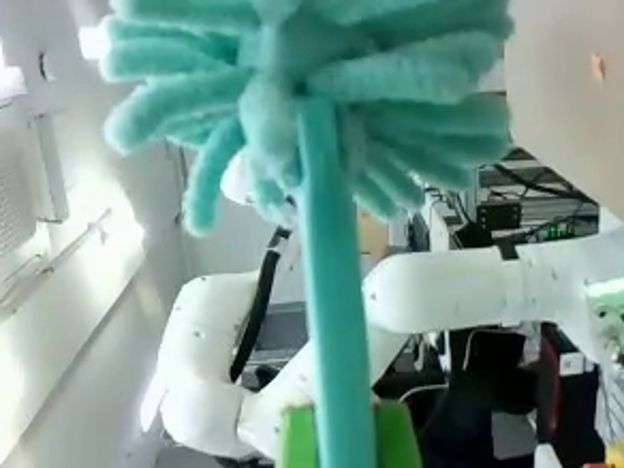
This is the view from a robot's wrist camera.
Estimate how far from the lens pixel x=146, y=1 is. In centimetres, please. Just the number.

13.3

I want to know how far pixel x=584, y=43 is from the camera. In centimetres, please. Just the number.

78.8

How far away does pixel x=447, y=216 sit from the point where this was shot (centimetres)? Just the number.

263.9

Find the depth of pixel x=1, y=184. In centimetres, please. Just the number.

312.7

